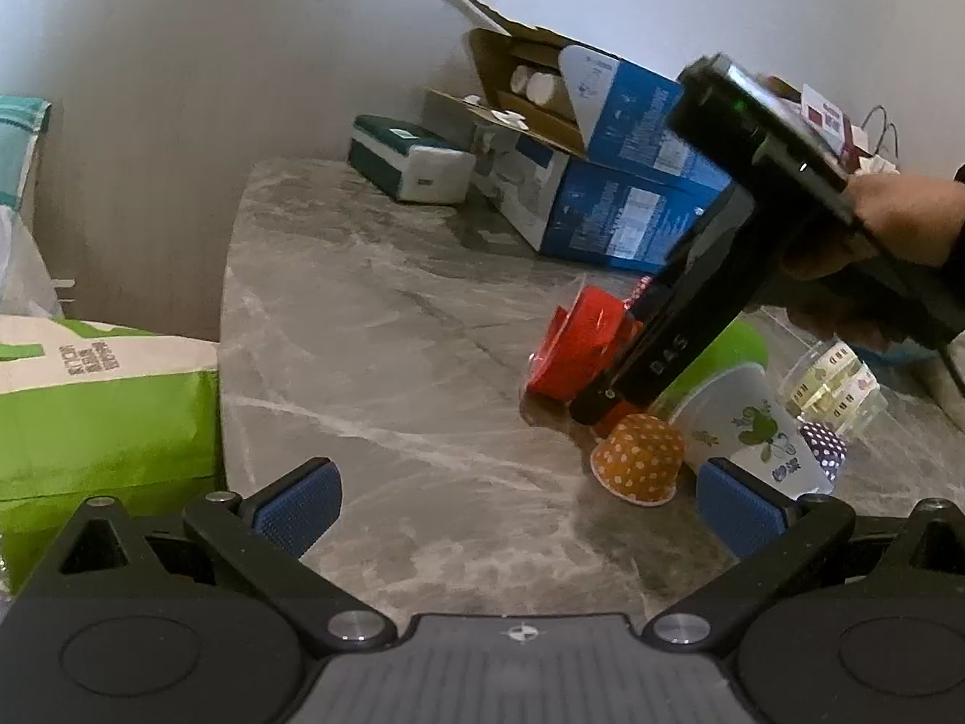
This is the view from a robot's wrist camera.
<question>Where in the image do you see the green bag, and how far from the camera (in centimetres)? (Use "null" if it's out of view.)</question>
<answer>90,395, 28 centimeters</answer>
